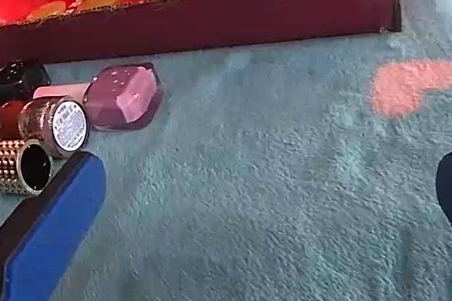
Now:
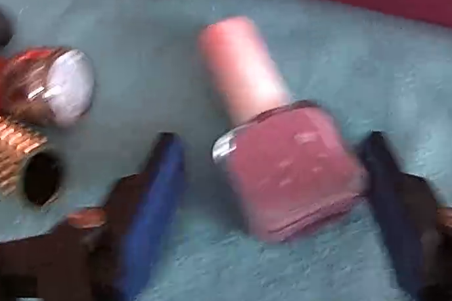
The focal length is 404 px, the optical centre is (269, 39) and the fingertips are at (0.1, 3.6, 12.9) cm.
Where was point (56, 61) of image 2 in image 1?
[58, 104]
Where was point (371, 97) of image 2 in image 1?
[254, 81]
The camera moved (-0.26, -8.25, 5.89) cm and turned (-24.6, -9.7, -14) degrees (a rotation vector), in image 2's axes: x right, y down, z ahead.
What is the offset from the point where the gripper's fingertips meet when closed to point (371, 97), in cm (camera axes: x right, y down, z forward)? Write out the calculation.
In image 1: (254, 81)
Lens distortion: small
With the camera's turn undone = (254, 81) rotated by (24.6, 9.7, 14) degrees = (336, -93)
Shift in y = -93 − 97 = -190 px
Pixels from centre = -93 − 39 = -132 px
Depth = (focal length × move down − pixels from centre × move ahead) ÷ shift = (404 × (-8.25) − (-132) × 5.89) ÷ (-190) = (-3333 − (-777.48)) ÷ (-190) = -2555.52 ÷ (-190) = 13.5 cm
Right of the camera = (x − centre x) × depth ÷ focal length = (371 − 269) × 13.5 ÷ 404 = 3.4 cm
Down from the camera = (y − centre y) × depth ÷ focal length = (97 − 39) × 13.5 ÷ 404 = 1.9 cm
From the fingertips = (right, down, depth) − fingertips = (3.4, 1.9, 13.5) − (0.1, 3.6, 12.9) = (3.3, -1.7, 0.6) cm
Between the fingers? maybe
